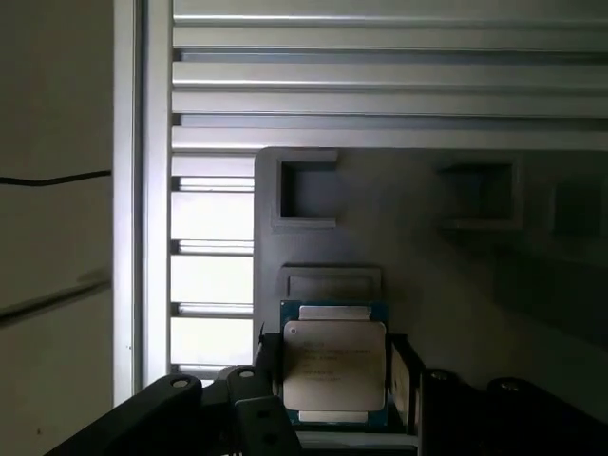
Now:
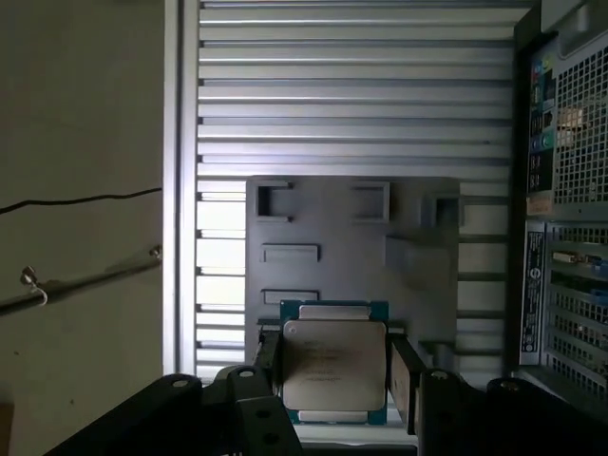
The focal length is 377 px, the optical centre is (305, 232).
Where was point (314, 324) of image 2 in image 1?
moved
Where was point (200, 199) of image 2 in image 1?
[177, 188]
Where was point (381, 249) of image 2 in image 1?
[485, 273]
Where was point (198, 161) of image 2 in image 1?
[172, 125]
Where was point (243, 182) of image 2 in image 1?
[250, 160]
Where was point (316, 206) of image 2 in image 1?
[376, 200]
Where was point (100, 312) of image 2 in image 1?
[73, 327]
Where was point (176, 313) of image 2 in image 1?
[137, 379]
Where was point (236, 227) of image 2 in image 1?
[237, 236]
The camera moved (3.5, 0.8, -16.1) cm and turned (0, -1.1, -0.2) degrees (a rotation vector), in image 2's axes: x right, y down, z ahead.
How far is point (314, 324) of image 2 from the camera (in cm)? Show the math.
In image 1: it moved, so can't triangulate
Estimated depth: about 15.6 cm
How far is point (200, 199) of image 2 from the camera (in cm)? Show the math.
In image 1: (177, 188)
Lens distortion: small
Corrected for the turn = (177, 188) rotated by (0, 1.1, 0.2) degrees = (185, 188)
Disparity in x = 185 - 200 = -15 px
Pixels from centre = 185 - 305 = -120 px
Depth = (focal length * move right - pixels from centre * move ahead) / disparity = (377 * 3.5 - (-120) * (-16.1)) / (-15) = (1319.5 - 1932) / (-15) = -612.5 / (-15) = 40.8 cm
